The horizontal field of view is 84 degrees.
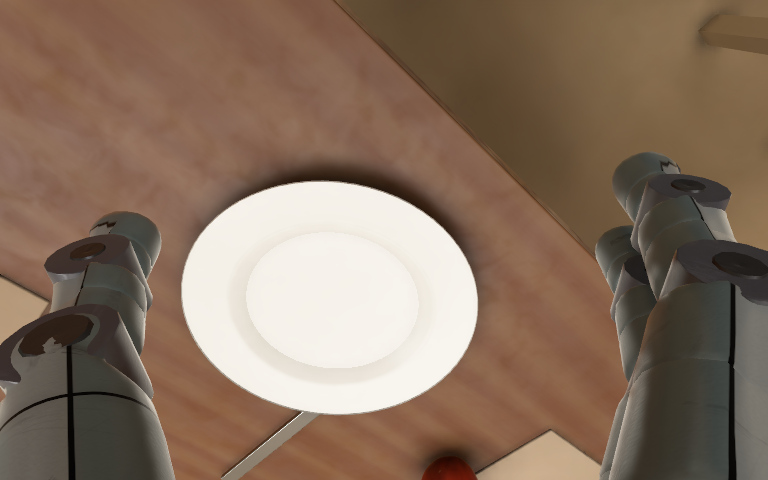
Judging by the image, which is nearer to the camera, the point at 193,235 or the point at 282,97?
the point at 282,97

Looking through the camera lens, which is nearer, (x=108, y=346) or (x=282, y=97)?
(x=108, y=346)

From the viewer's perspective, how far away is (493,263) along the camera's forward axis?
37.7 cm

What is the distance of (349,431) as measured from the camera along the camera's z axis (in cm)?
49.2

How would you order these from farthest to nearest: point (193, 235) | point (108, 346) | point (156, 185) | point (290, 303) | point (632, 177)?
point (290, 303) → point (193, 235) → point (156, 185) → point (632, 177) → point (108, 346)

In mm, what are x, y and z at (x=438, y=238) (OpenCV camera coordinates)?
(43, -1, 343)

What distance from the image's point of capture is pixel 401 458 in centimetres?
51.7

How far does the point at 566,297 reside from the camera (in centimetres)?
39.6

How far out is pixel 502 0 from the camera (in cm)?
91.0

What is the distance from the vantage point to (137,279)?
0.340 ft

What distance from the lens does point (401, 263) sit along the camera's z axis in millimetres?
371

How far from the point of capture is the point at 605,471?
72mm

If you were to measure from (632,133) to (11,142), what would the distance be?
1.165 metres

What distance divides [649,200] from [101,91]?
346 mm

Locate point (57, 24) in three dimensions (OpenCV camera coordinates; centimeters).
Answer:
(-21.5, -14.2, 28.3)

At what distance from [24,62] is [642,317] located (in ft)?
1.278

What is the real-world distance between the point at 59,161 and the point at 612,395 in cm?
56.1

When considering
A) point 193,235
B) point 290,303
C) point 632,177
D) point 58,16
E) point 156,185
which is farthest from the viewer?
point 290,303

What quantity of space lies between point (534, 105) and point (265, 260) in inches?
33.99

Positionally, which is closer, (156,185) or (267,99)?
(267,99)

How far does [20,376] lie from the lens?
69 mm

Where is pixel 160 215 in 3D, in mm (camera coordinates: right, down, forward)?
(-184, -20, 354)

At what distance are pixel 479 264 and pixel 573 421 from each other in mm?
247
